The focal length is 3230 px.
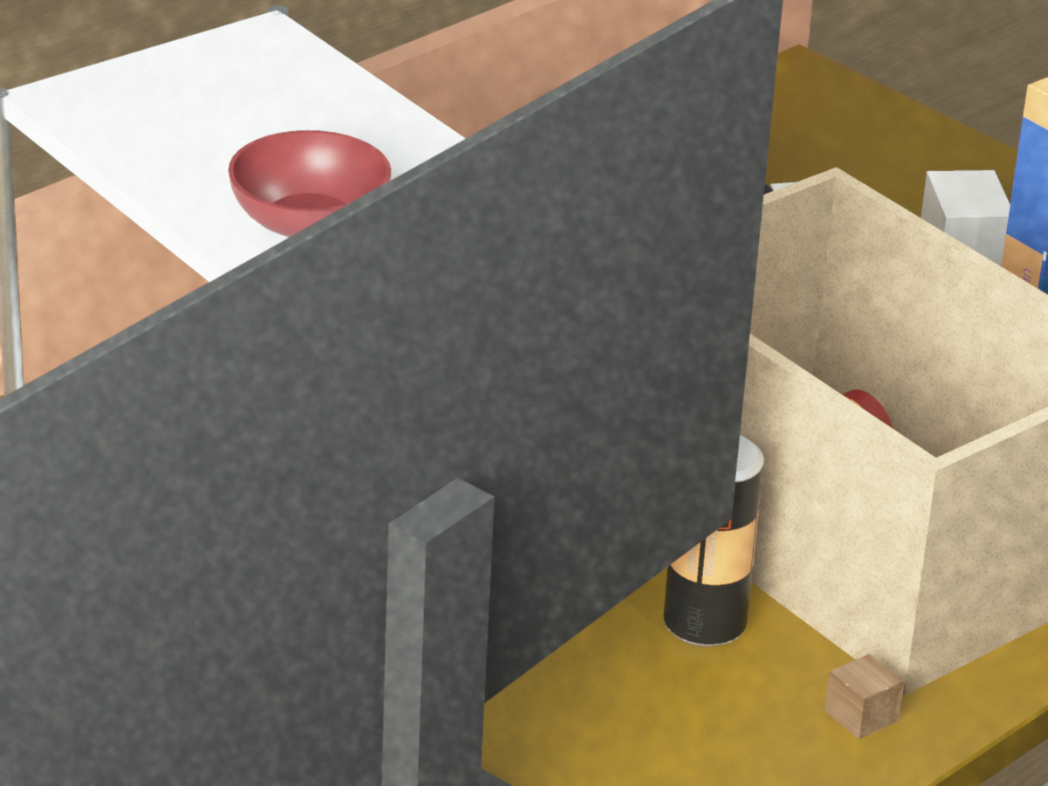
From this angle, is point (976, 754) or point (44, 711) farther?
point (976, 754)

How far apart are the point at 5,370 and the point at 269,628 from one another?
0.531 m

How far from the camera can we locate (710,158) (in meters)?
1.777

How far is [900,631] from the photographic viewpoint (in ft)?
6.514

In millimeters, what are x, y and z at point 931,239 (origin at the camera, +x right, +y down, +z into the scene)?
(270, -101, 2139)

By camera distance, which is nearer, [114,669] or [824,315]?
[114,669]

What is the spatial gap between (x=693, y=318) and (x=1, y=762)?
1.755 ft

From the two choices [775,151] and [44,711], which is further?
[775,151]

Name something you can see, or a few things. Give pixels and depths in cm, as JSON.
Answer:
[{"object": "block", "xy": [968, 209], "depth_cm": 241.9}]

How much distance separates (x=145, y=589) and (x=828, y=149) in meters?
1.182

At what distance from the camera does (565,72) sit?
8.268 ft

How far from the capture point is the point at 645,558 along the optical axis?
6.228 feet

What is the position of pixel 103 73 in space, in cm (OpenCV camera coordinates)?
(-26.0, -19.7, 199.8)

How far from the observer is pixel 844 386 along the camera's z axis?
226.1 centimetres

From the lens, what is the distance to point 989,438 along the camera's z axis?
194.0cm

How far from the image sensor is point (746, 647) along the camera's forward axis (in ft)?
6.681

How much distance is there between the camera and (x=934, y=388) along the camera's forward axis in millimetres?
2185

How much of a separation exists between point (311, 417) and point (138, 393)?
137mm
